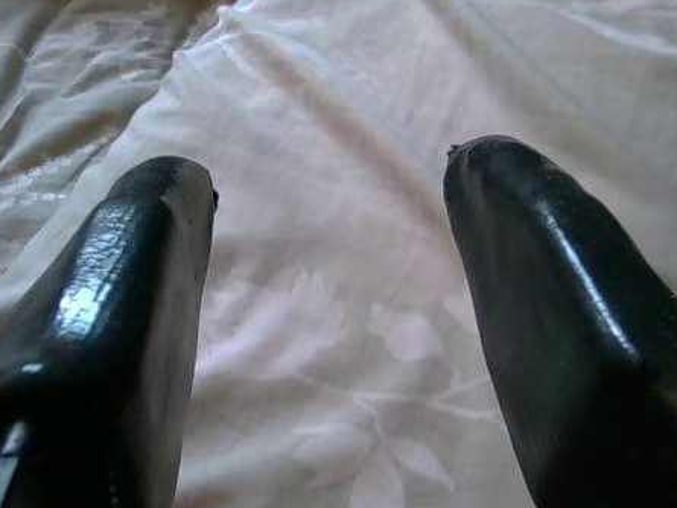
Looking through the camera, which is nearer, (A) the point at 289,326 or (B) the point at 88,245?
(B) the point at 88,245

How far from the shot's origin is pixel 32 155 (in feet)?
1.516

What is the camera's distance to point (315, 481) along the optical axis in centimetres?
21.8

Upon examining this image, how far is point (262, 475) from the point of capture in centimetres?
22.3

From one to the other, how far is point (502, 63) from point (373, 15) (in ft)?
0.291

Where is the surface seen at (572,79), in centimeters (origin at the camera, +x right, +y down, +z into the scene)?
(11.4, -8.5, 29.5)

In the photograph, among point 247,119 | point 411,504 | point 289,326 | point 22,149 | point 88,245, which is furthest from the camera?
point 22,149

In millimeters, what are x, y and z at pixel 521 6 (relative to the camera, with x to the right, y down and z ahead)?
(102, -138, 334)

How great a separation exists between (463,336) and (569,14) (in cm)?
19.9

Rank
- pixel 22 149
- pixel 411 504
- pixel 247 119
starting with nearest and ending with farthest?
pixel 411 504 → pixel 247 119 → pixel 22 149

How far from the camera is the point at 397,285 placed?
0.825ft

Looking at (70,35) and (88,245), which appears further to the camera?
(70,35)

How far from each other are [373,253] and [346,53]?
137 mm

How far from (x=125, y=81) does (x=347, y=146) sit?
0.954 ft

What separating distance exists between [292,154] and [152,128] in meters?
0.088

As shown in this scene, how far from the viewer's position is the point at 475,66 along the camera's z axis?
1.027ft

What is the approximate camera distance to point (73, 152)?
1.521ft

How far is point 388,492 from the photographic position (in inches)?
8.31

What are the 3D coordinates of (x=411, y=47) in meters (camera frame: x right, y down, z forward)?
(0.040, -0.114, 0.332)

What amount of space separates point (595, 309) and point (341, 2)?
0.346 meters

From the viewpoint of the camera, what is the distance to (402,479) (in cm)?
21.2

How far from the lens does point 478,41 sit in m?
0.322

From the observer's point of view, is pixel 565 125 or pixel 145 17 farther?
pixel 145 17
